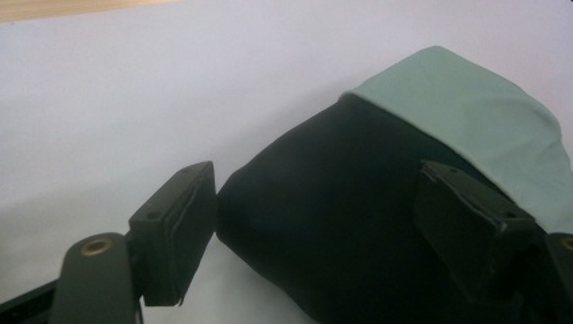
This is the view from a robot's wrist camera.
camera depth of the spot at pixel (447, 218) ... 8 cm
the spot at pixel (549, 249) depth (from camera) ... 6 cm
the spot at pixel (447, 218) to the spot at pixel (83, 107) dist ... 21 cm
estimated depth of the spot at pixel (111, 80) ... 20 cm
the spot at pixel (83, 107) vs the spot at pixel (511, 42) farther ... the spot at pixel (511, 42)
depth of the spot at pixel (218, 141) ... 19 cm
